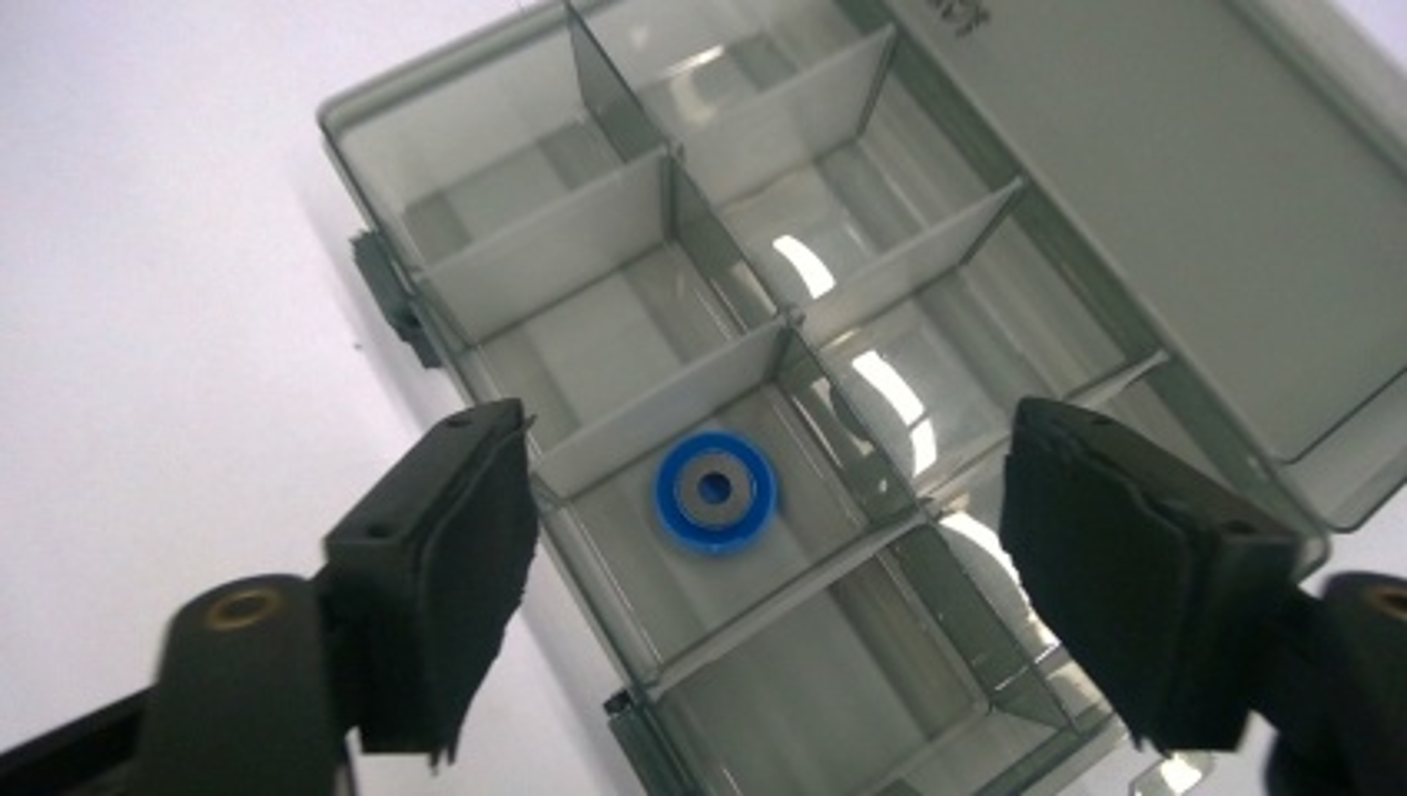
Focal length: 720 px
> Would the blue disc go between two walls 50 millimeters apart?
yes
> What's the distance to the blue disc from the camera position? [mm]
about 174 millimeters
